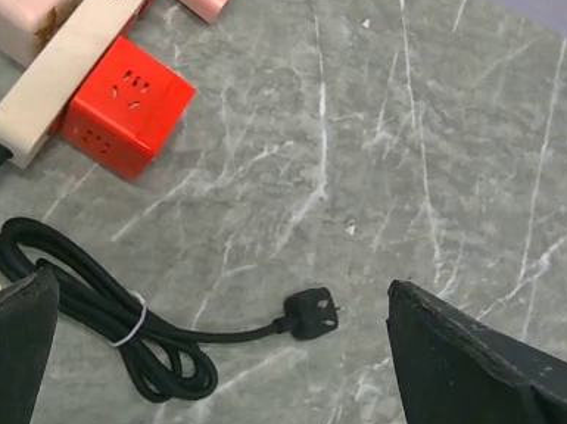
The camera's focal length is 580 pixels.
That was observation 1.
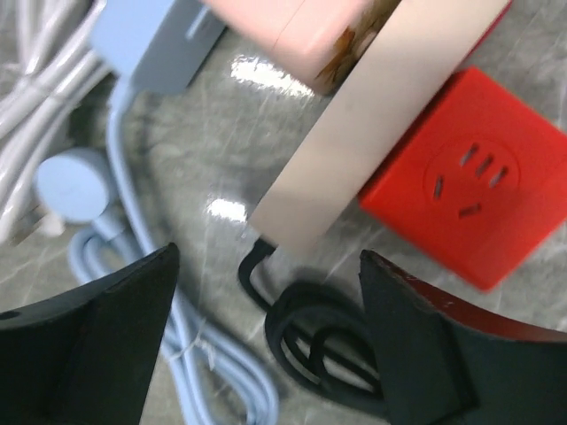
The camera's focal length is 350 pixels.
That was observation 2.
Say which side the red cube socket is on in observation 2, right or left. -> right
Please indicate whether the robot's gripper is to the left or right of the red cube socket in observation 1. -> right
